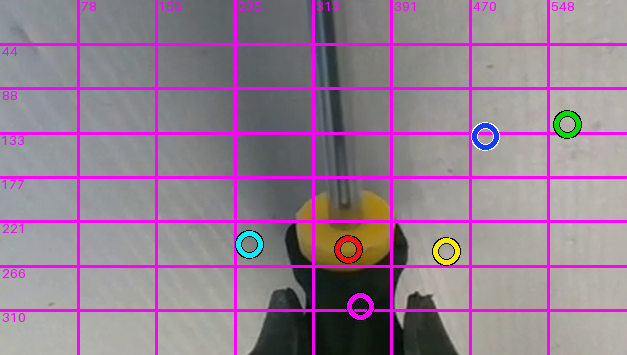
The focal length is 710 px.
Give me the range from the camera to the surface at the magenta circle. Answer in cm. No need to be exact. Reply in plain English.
Looking through the camera, the surface at the magenta circle is about 12 cm away.
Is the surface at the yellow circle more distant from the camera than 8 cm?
Yes
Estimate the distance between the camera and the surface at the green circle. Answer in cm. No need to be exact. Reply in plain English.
The range from the camera to the surface at the green circle is 14 cm.
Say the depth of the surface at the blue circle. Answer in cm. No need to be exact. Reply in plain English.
Measured from the camera, the surface at the blue circle is 14 cm away.
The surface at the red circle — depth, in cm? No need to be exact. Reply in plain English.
Measured from the camera, the surface at the red circle is 12 cm away.
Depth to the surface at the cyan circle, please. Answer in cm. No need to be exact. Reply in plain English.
The picture puts the surface at the cyan circle at a depth of 16 cm.
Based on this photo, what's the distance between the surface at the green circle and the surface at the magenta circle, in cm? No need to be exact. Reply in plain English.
Straight-line distance, the surface at the green circle to the surface at the magenta circle: 6 cm.
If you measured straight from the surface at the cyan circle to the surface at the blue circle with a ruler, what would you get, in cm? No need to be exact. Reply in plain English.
The surface at the cyan circle and the surface at the blue circle sit about 6 cm from each other.
